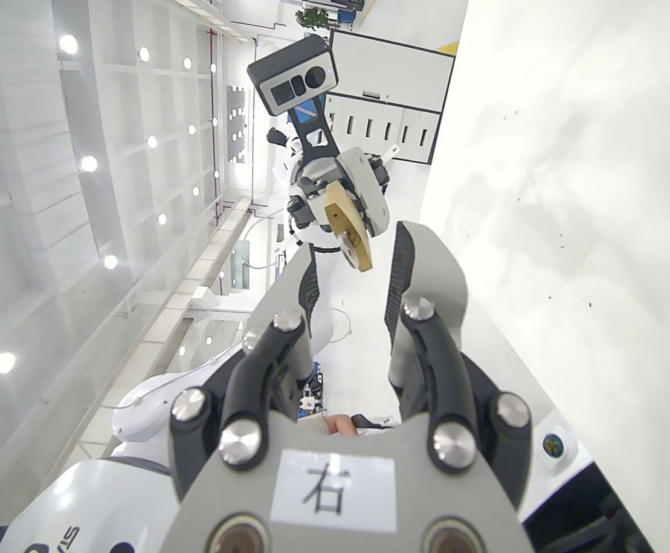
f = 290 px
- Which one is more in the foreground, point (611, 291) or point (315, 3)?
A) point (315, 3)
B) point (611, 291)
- B) point (611, 291)
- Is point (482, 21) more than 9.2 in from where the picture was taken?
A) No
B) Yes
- B) Yes
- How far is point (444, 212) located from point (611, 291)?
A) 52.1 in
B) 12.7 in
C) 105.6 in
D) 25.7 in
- B) 12.7 in
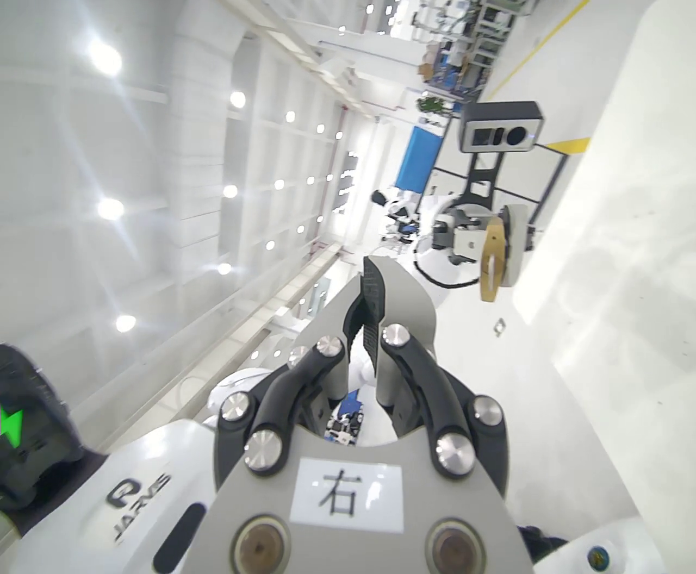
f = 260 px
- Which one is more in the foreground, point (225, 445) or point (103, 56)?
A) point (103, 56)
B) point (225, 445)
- B) point (225, 445)
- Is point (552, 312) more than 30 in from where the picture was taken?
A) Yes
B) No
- B) No
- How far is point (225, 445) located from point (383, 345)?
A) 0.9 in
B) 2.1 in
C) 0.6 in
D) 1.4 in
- B) 2.1 in
